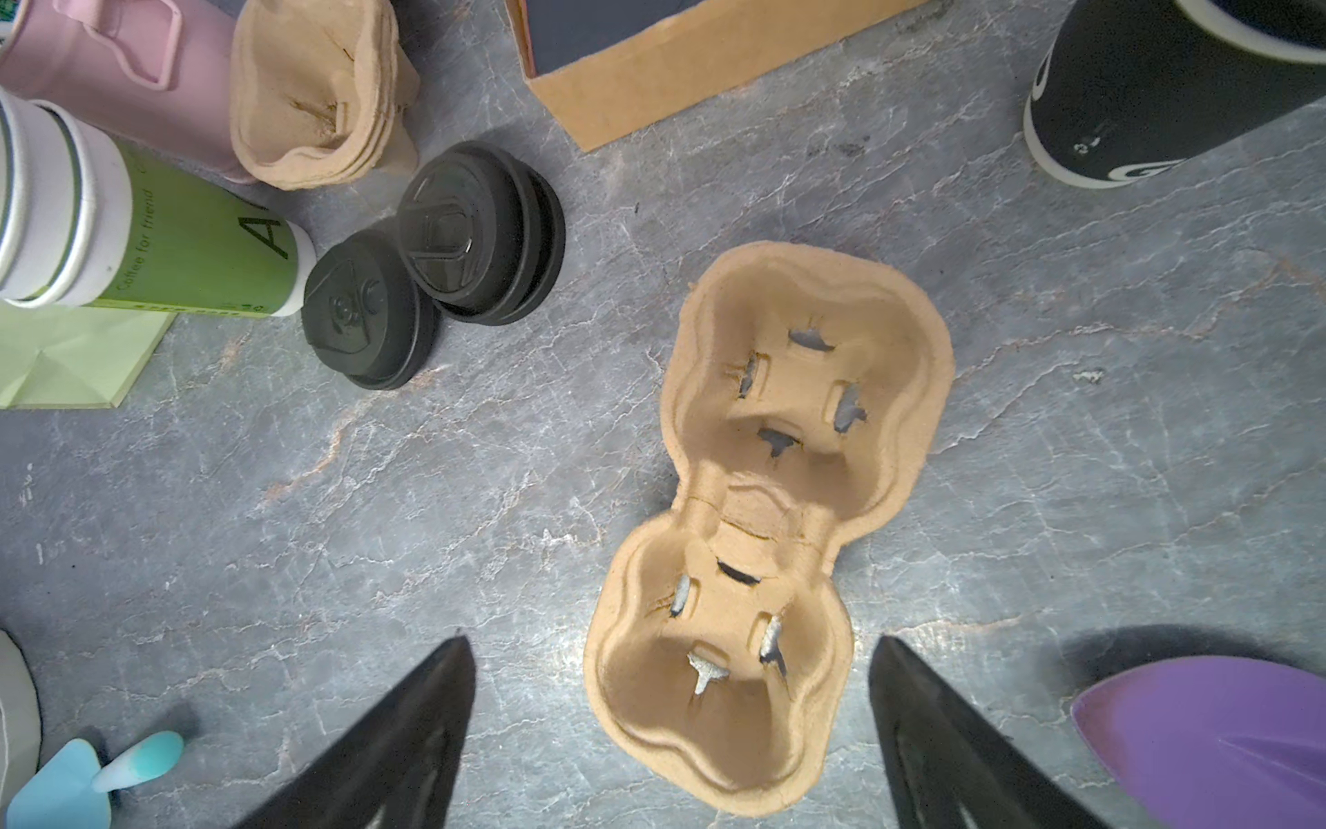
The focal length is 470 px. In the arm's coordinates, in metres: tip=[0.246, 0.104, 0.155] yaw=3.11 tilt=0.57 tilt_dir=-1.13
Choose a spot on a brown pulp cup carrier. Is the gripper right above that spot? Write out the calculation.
Brown pulp cup carrier: at (775, 516)
Spot straight below the gripper: (734, 540)
Offset right in the image: about 0.016 m
Offset up in the image: about 0.011 m
Image right, in the arm's axes = (cos(yaw), sin(yaw)) = (cos(3.11), sin(3.11)) = (-1.000, 0.032)
Image up, in the arm's axes = (-sin(yaw), cos(yaw)) = (-0.032, -1.000)
Move = offset right * image right + offset up * image up = 0.016 * (-1.000, 0.032) + 0.011 * (-0.032, -1.000) = (-0.016, -0.010) m
Target = tip + move = (0.246, 0.104) + (-0.016, -0.010) = (0.230, 0.094) m
Distance to move = sqrt((-0.016)^2 + (-0.010)^2) = 0.019 m
Lined up (within 0.02 m)? 0.019 < 0.02, so yes
